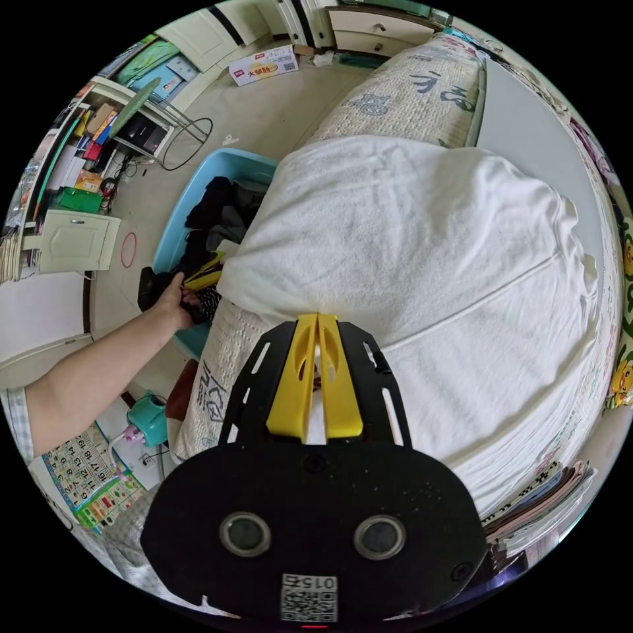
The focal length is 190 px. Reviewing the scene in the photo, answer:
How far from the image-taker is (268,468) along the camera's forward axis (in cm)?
4.3

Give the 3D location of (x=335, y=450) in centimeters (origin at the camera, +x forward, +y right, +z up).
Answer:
(4.8, 0.5, -3.8)

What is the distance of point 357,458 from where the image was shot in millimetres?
46

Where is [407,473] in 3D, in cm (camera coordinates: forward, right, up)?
(4.1, 2.6, -4.4)

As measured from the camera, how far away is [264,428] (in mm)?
60

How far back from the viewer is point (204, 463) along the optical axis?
0.041m

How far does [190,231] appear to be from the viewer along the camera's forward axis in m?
0.382

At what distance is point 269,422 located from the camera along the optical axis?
6.1 centimetres

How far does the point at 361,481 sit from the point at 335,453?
1.2 cm

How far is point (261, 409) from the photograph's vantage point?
0.065m

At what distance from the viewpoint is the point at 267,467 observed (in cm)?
4.3

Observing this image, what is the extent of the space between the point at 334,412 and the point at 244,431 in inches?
1.33

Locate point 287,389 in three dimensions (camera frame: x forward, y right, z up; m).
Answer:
(0.073, -0.013, -0.027)

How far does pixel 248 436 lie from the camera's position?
5.6 cm
